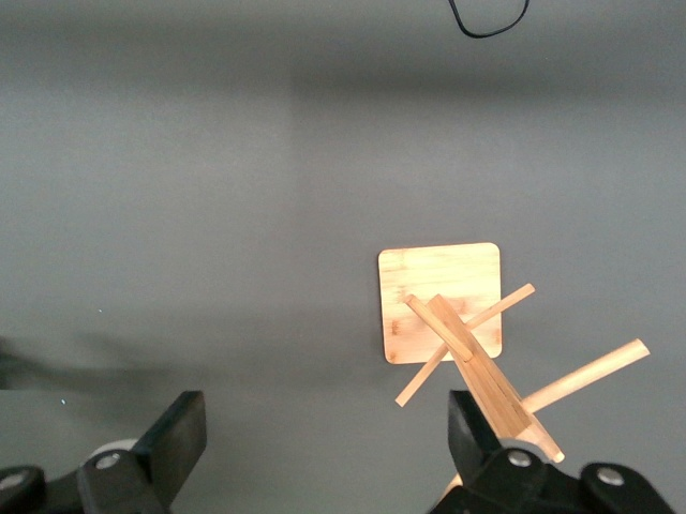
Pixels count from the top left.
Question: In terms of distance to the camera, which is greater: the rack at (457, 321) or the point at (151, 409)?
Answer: The point at (151, 409)

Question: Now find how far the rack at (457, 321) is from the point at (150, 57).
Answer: 51.8 centimetres

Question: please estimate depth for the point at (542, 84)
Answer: 53.1 centimetres

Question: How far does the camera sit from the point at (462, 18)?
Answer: 52.5 centimetres

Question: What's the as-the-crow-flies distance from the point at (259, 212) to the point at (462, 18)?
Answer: 36.3 centimetres

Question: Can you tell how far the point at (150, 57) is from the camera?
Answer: 54.7 centimetres

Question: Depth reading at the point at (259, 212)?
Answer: 56.8 centimetres

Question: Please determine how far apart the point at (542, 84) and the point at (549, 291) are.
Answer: 27.4 centimetres

